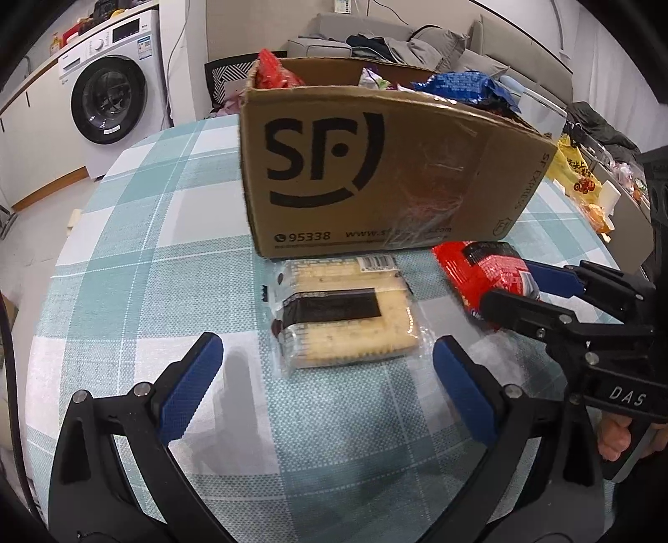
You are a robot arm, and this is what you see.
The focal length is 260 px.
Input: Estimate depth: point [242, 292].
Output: 16.3 cm
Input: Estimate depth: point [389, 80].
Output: 21.7 cm
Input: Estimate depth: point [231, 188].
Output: 23.4 cm
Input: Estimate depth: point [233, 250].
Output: 18.6 cm
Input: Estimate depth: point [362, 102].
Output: 9.7 cm
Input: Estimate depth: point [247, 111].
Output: 9.4 cm
